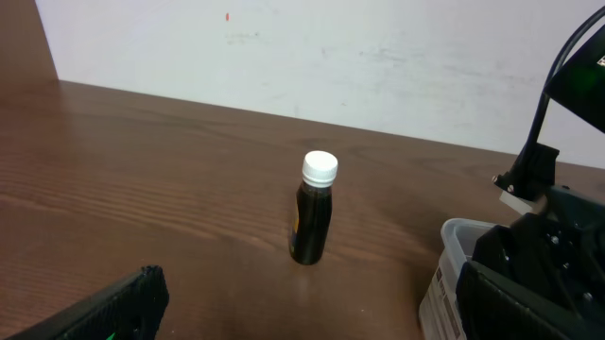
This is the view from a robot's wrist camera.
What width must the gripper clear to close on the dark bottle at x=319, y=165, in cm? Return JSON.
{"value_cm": 3.2}
